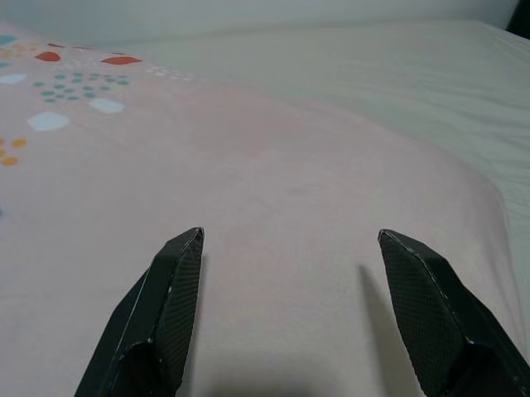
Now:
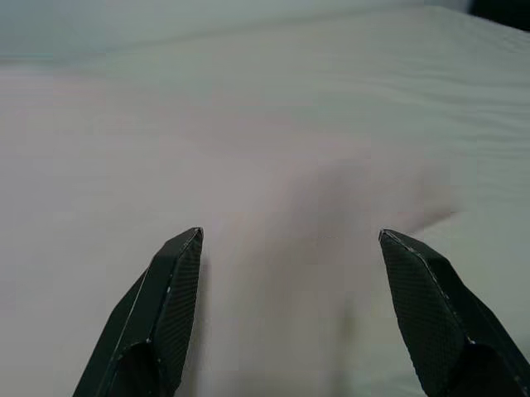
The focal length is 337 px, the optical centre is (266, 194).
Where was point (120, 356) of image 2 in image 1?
on the gripper
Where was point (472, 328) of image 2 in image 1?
on the gripper
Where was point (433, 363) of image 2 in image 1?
on the gripper
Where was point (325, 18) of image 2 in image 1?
[348, 21]
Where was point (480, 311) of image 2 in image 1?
on the gripper
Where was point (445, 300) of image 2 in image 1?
on the gripper
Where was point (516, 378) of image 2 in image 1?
on the gripper
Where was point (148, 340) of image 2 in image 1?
on the gripper
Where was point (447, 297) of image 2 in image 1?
on the gripper
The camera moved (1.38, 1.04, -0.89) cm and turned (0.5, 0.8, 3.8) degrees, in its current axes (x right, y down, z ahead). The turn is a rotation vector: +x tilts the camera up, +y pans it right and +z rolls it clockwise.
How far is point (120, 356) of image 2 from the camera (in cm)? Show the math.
Match in image 1: it moves with the camera, so can't triangulate
Estimated depth ≈ 6.3 cm
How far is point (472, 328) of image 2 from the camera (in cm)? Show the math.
Match in image 1: it moves with the camera, so can't triangulate
Estimated depth ≈ 6.8 cm
